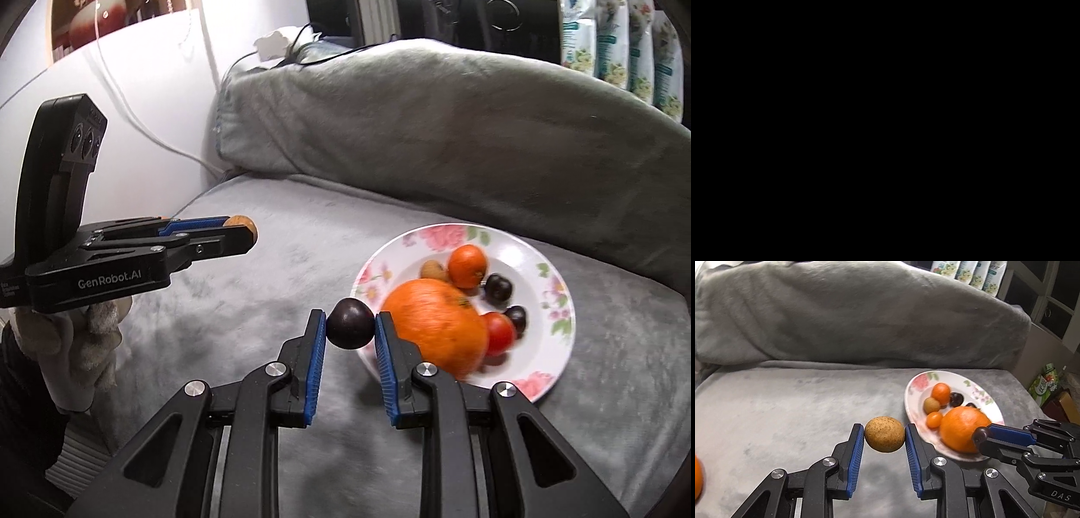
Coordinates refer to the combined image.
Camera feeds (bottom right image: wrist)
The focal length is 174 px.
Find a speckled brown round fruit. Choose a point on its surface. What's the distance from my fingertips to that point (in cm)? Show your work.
Where the fingertips would meet: pixel (884, 429), depth: about 13.1 cm
Speckled brown round fruit: pixel (885, 434), depth: about 11.0 cm
Ahead = object depth - fingertip depth = 11.0 - 13.1 = -2.1 cm
Right of the fingertips: about 0.1 cm
Down from the fingertips: about -0.2 cm
Straight-line distance = sqrt(ahead^2 + right^2 + down^2) = sqrt((-2.1)^2 + 0.1^2 + (-0.2)^2) = 2.1 cm
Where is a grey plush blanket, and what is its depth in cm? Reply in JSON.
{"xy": [780, 422], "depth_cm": 20.3}
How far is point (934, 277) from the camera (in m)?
0.254
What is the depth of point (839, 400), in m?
0.255
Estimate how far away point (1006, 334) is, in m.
0.369
